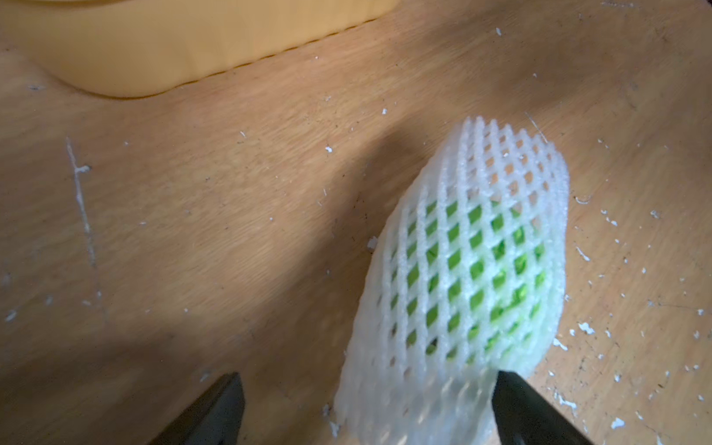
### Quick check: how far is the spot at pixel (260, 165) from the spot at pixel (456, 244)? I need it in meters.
0.107 meters.

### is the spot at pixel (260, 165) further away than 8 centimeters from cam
Yep.

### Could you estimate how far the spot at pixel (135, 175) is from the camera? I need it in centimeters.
14.0 centimeters.

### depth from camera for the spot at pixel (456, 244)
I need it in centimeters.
10.4 centimeters.

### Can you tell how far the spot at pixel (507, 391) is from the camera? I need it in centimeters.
8.4 centimeters.

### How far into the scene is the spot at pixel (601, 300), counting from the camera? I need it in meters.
0.187 meters.

